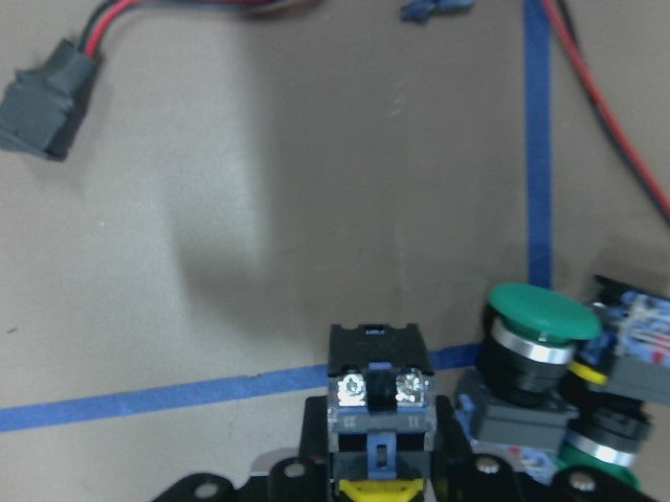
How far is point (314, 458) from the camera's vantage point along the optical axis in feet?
0.395

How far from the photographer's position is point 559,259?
0.638 ft

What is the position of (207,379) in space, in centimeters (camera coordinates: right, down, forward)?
(-5.1, 5.0, 19.1)

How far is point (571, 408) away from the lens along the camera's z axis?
18.0 cm

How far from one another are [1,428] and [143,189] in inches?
4.36

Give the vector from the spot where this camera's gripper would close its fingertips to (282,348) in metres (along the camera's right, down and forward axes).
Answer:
(-0.034, -0.020, 0.031)

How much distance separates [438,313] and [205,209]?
0.098m

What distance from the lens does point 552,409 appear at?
179mm

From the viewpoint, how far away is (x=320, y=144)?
17.4 cm

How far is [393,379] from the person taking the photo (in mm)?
129

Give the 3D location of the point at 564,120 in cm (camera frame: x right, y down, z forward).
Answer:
(8.5, -4.9, 18.1)

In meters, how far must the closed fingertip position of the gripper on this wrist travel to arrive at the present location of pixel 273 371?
0.051

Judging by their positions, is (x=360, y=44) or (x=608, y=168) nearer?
(x=360, y=44)

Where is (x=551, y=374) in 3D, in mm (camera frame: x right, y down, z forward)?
(75, 43, 171)

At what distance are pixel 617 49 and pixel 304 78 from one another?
0.115 meters

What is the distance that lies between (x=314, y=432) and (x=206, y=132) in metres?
0.106

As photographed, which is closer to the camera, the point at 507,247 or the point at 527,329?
the point at 527,329

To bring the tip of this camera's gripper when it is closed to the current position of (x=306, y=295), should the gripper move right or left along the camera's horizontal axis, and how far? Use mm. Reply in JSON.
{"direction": "left", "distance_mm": 25}

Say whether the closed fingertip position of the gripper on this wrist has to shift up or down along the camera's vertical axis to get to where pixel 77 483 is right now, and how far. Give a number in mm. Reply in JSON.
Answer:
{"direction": "down", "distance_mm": 36}

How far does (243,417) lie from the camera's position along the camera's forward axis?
0.197 meters

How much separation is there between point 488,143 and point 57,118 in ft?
0.480

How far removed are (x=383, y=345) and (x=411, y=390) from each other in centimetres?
1.8

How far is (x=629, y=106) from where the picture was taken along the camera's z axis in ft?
0.599

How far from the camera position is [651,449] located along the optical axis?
0.728 ft

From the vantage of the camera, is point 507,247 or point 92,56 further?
point 507,247
